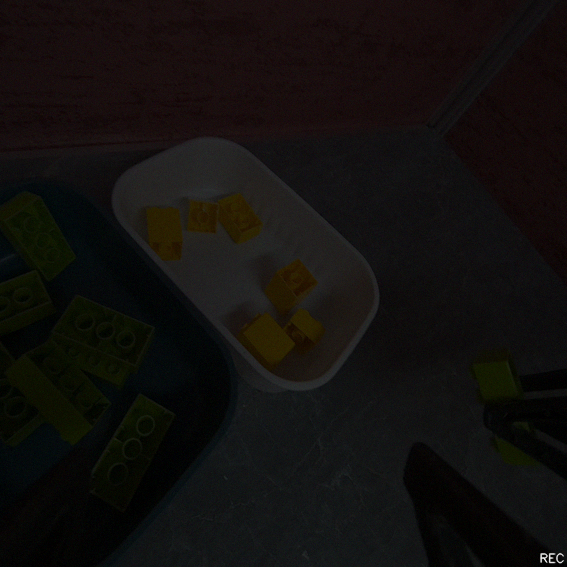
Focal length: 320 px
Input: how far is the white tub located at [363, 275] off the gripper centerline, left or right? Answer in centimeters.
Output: 11.7 right
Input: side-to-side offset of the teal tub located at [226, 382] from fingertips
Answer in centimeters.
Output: 1.4 left
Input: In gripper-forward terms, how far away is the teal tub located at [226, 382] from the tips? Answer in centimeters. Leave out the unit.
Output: 11.7
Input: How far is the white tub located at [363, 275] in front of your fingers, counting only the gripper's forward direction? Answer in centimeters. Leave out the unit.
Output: 22.2
